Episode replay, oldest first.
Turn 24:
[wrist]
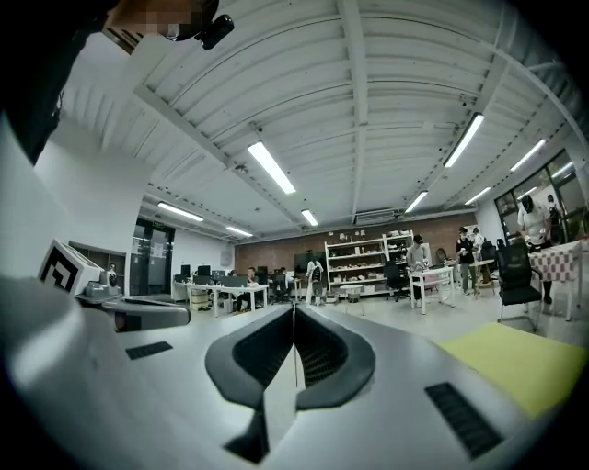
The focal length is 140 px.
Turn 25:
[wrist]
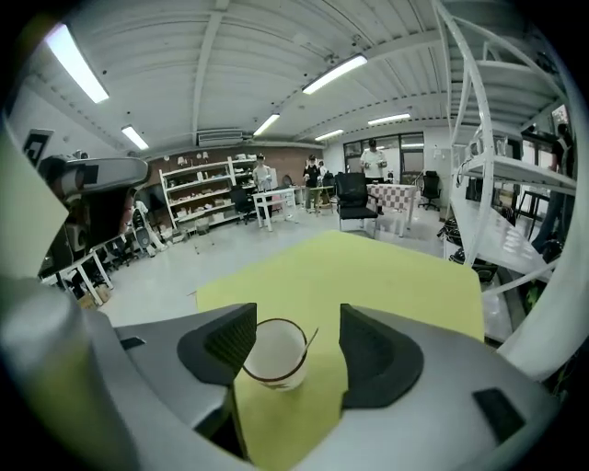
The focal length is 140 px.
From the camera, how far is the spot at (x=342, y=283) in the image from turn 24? Approx. 13.9 ft
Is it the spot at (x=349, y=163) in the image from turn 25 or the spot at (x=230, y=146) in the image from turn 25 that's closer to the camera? The spot at (x=230, y=146) in the image from turn 25
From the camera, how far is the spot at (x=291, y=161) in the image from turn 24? Approx. 7.2 ft
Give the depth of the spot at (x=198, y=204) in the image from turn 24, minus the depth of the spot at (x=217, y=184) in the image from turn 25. -2.1 ft
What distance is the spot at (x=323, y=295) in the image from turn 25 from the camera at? Approx. 1.1 ft
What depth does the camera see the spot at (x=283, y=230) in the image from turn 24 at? Approx. 16.6 ft
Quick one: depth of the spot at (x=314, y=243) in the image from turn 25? Approx. 1.9 ft
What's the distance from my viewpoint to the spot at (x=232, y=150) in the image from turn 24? Approx. 6.0 ft
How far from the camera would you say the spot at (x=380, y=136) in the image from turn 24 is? Approx. 5.3 ft
